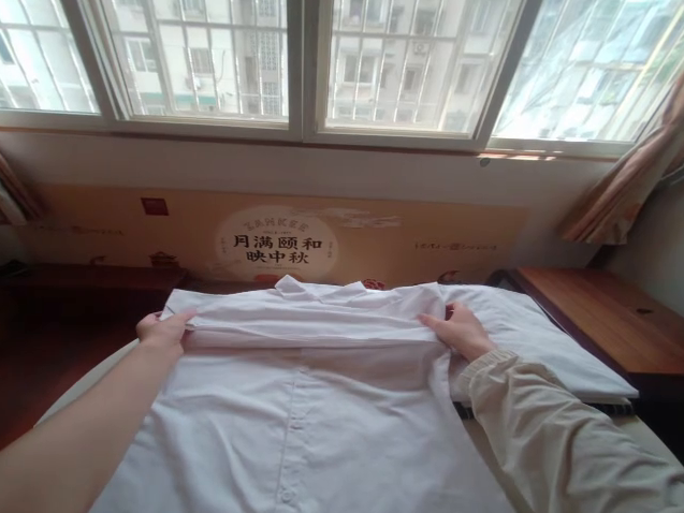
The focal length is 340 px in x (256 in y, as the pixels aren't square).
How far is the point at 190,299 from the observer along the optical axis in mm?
583

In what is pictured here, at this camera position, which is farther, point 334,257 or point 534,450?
point 334,257

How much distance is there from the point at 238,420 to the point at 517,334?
1.465 ft

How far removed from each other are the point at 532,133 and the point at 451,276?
0.801m

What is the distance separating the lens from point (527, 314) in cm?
61.2

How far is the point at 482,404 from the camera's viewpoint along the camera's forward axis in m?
0.374

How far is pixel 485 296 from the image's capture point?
0.634 metres

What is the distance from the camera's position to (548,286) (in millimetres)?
1320

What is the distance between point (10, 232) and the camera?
133.6cm

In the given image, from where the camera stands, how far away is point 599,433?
0.281m

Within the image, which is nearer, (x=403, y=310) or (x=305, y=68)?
(x=403, y=310)

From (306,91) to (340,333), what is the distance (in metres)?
1.151

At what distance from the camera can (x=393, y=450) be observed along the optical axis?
375 mm

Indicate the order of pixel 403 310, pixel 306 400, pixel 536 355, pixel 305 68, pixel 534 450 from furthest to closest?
1. pixel 305 68
2. pixel 403 310
3. pixel 536 355
4. pixel 306 400
5. pixel 534 450

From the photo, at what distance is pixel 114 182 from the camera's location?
135.0 centimetres

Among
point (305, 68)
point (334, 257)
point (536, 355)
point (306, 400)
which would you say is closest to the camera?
point (306, 400)

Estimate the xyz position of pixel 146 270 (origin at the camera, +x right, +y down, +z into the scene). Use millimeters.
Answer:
(-955, 100, 1618)

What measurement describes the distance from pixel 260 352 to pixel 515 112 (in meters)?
1.439

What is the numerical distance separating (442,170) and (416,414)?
1.287 m

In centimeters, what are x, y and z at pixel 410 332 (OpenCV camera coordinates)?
(10.9, 16.2, 52.9)

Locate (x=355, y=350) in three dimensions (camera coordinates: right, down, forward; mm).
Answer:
(22, 204, 531)

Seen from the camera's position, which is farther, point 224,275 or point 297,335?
point 224,275

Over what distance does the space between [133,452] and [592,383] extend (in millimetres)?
587
